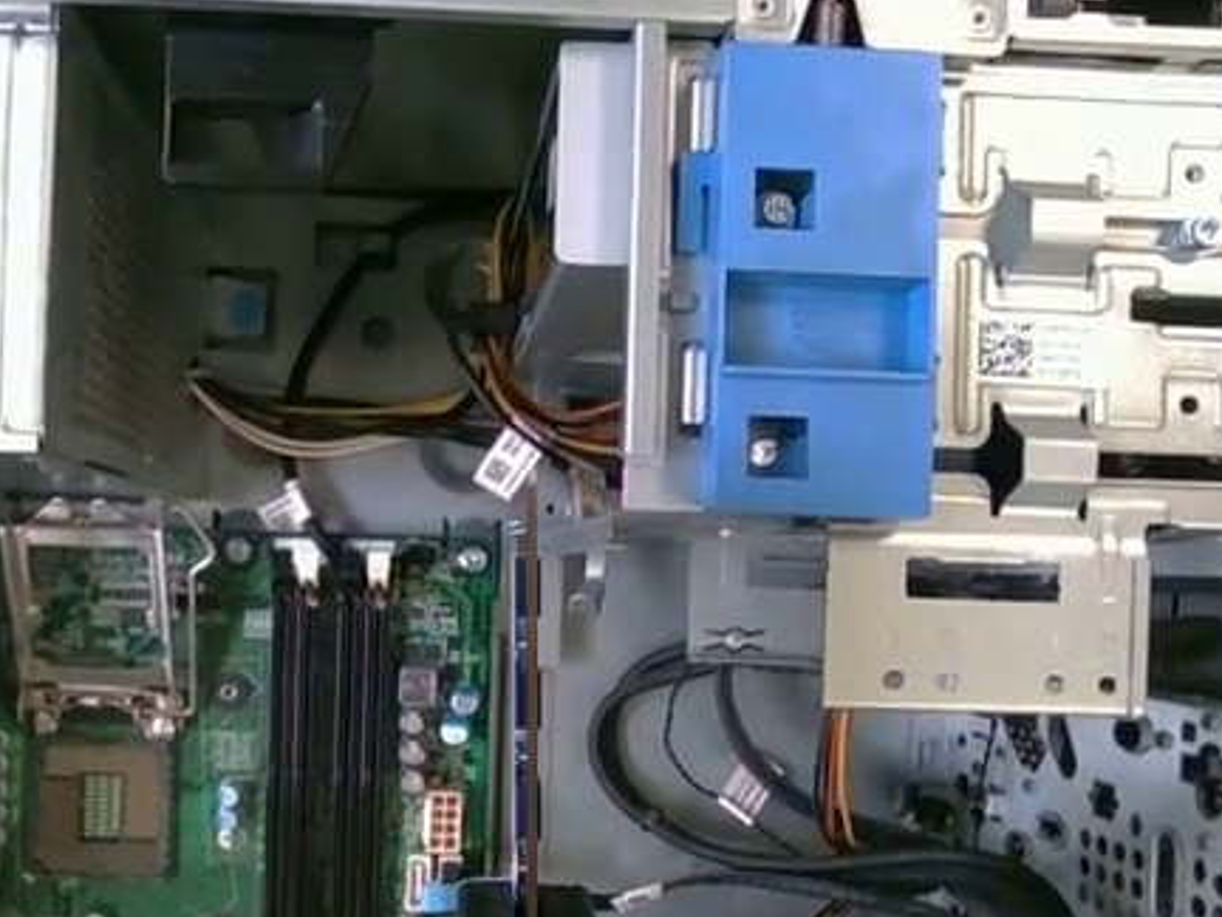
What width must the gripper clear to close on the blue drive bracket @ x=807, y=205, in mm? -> roughly 41mm
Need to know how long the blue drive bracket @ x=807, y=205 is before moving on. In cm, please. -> Probably 8.2cm.
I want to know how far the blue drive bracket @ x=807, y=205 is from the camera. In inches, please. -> Somewhere near 7.7in.
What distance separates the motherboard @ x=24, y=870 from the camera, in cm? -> It's roughly 34.3cm from the lens.
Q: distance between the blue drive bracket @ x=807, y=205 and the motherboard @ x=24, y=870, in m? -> Estimated: 0.289m.
